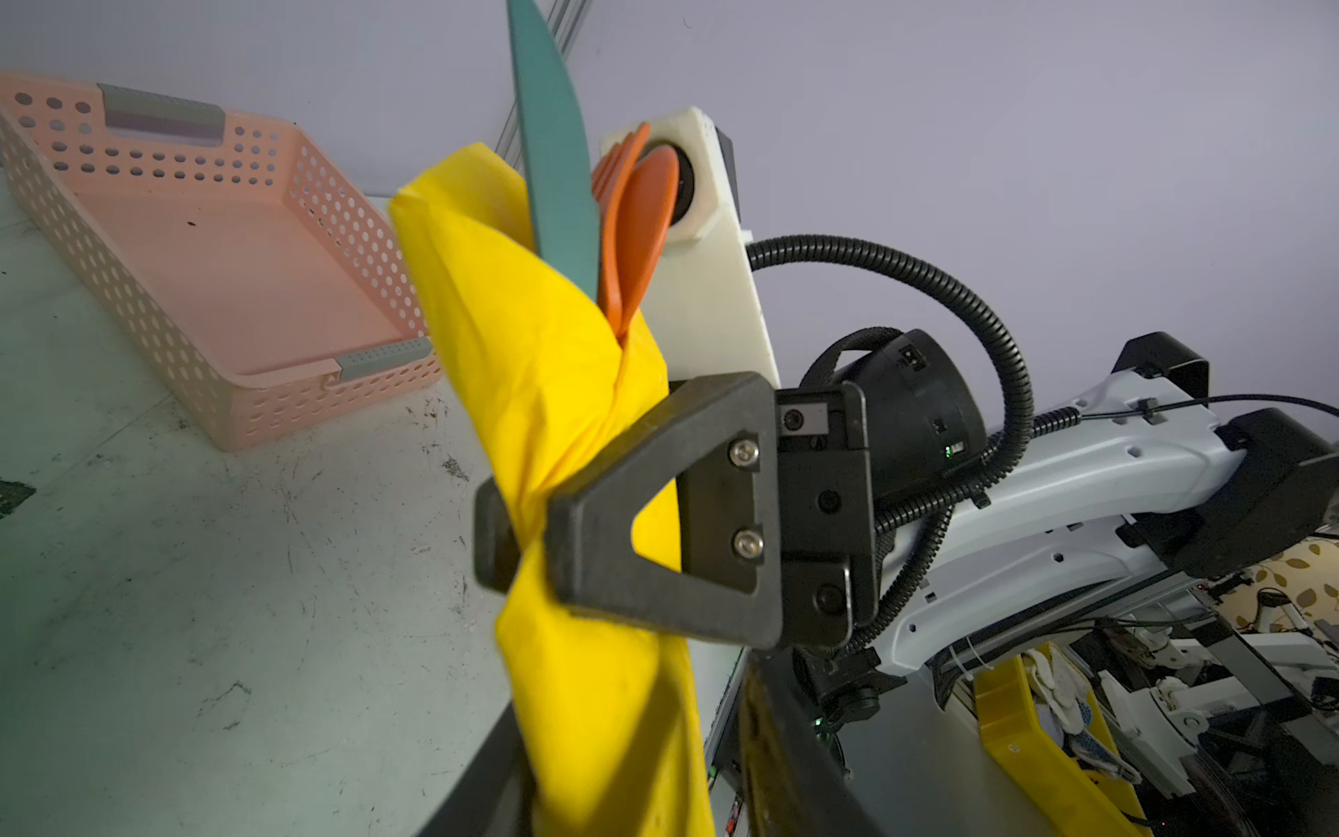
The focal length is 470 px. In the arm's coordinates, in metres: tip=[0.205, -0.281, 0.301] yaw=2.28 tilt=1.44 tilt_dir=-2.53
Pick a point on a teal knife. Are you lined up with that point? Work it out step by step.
Teal knife: at (565, 210)
Where the gripper would land if it went straight down: (653, 684)
Offset right in the image ~ -0.054 m
Offset up in the image ~ 0.038 m
Image right, in the arm's axes = (cos(yaw), sin(yaw)) = (cos(2.28), sin(2.28)) = (-0.651, 0.759)
Image up, in the arm's axes = (-sin(yaw), cos(yaw)) = (-0.759, -0.651)
Move = offset right * image right + offset up * image up = -0.054 * (-0.651, 0.759) + 0.038 * (-0.759, -0.651) = (0.006, -0.066) m
Goal = tip + move = (0.205, -0.281) + (0.006, -0.066) = (0.211, -0.347) m
Distance to move = sqrt(0.006**2 + (-0.066)**2) = 0.066 m
Lined up (within 0.02 m)? 0.066 >= 0.02, so no
